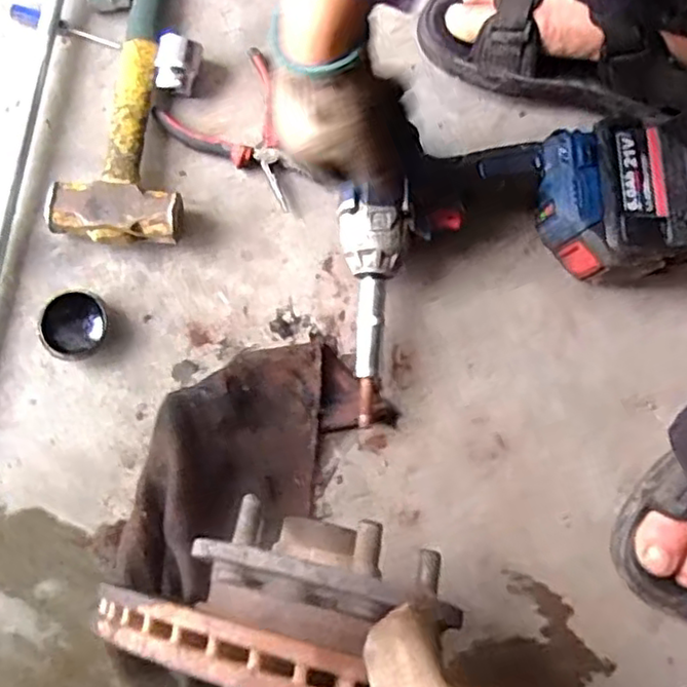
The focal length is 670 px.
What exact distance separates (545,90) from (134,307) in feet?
1.33

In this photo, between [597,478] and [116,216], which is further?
[597,478]

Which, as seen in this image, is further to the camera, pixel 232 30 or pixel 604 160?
pixel 232 30

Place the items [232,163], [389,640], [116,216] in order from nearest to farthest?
[389,640]
[116,216]
[232,163]

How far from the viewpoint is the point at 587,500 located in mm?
579

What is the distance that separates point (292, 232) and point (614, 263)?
0.25 m

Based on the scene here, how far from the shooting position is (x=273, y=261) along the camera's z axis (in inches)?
22.42

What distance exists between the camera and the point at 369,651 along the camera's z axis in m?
0.29

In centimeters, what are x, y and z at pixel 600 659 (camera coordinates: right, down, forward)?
(18.5, 23.1, 56.3)

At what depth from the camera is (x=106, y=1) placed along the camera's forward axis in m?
0.57

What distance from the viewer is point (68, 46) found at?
22.46 inches

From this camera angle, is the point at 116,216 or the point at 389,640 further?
the point at 116,216

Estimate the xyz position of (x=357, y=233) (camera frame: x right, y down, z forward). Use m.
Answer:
(0.009, -0.088, 0.532)

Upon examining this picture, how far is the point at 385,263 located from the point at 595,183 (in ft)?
0.56

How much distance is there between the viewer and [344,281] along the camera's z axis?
578 mm

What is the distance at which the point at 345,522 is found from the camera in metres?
0.55

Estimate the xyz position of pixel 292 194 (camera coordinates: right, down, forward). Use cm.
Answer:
(-4.6, -13.1, 57.7)

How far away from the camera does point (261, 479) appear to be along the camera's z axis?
53.2cm

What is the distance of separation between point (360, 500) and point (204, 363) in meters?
0.17

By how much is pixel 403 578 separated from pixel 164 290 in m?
0.30

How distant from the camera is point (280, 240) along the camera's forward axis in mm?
573

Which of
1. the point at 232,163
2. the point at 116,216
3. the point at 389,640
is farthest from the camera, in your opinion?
the point at 232,163

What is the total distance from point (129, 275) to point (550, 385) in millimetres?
362
